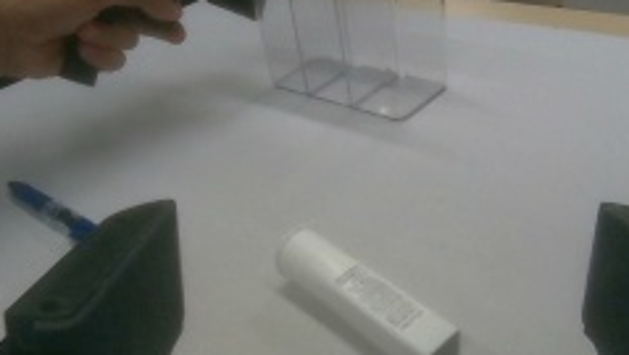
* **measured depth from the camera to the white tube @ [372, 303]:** 9 in
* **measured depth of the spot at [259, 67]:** 19 in
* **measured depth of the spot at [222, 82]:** 18 in
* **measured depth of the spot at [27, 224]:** 14 in
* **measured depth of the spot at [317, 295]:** 10 in
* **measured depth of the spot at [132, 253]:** 3 in
